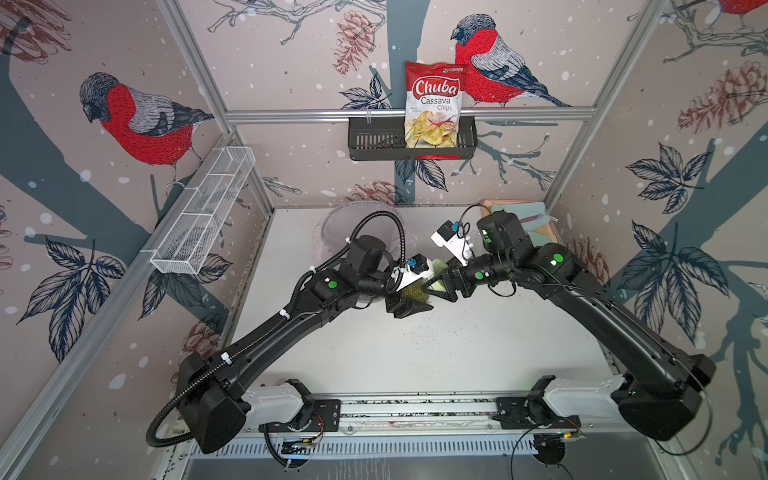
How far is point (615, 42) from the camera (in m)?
0.819
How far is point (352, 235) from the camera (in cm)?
56.1
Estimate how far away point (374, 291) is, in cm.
60.2
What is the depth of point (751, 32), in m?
0.557
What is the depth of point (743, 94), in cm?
57.1
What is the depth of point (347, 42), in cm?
83.5
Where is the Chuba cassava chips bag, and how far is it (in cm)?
(433, 92), 86.0 cm
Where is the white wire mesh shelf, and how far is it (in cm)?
(228, 170), 92.9 cm
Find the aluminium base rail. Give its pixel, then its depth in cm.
(440, 415), 75.4 cm
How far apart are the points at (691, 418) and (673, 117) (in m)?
0.683
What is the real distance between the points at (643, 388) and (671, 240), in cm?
50.0
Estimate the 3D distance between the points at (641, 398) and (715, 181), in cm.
51.9
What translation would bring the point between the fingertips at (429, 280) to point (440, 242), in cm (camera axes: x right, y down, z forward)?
1.6, -8.8, -5.8
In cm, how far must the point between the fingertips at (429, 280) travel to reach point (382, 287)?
11.5
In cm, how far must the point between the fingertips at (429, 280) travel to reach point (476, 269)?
12.7
